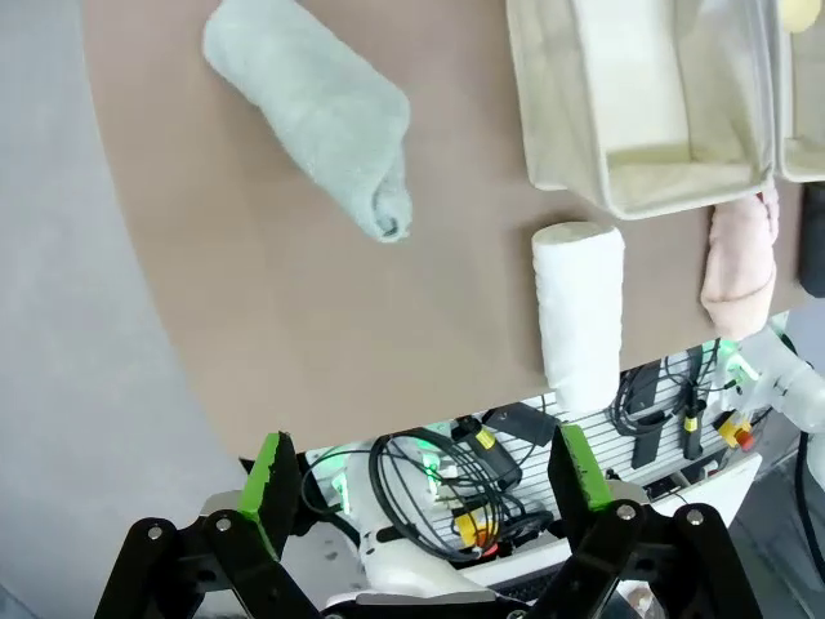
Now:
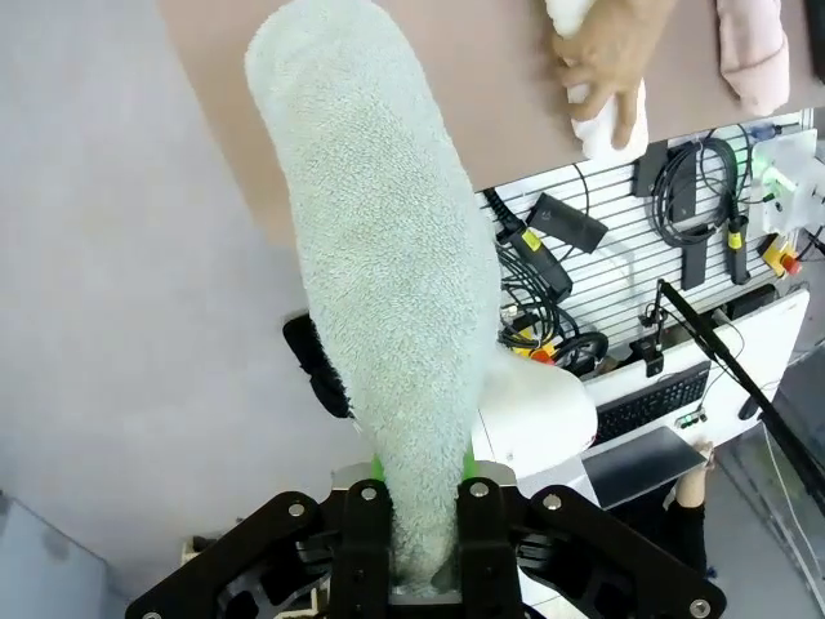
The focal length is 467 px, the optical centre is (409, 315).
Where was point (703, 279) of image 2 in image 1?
[654, 456]
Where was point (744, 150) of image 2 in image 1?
[712, 341]
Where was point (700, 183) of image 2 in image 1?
[662, 375]
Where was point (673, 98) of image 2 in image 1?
[645, 330]
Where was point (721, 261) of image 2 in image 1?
[674, 439]
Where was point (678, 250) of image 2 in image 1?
[632, 438]
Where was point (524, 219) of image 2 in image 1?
[480, 420]
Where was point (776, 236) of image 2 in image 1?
[733, 412]
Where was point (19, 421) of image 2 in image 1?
out of view
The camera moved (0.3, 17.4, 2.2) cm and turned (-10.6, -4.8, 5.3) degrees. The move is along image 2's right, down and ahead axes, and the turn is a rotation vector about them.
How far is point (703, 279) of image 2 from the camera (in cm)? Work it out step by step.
Same point in image 1: (654, 456)
Lens distortion: too large to triangulate
Depth by eye: about 87.6 cm
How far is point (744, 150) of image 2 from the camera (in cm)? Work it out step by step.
Same point in image 1: (712, 341)
Lens distortion: too large to triangulate
Depth by eye: about 71.6 cm
